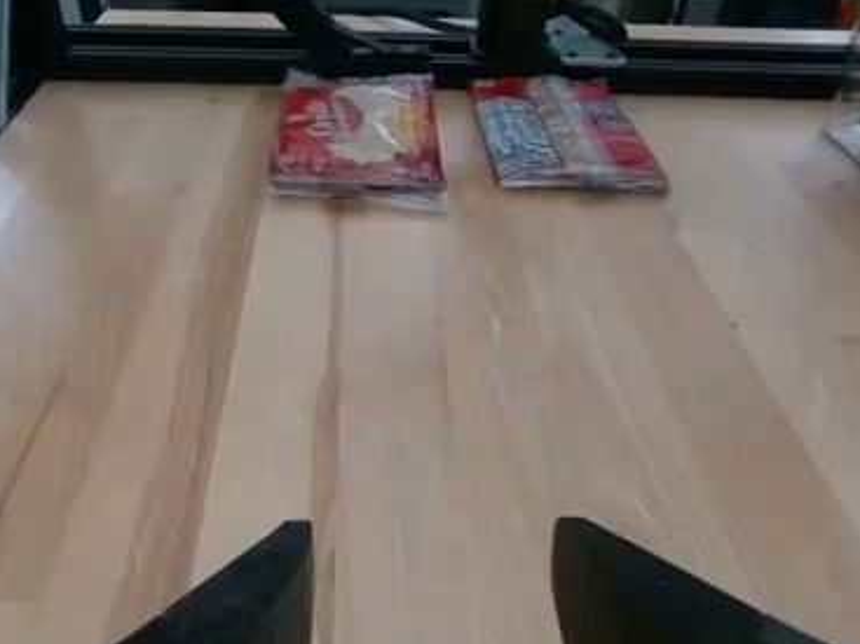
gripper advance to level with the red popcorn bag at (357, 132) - 41cm.
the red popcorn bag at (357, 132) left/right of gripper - Left.
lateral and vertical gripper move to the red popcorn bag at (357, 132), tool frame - 1cm left, then 6cm up.
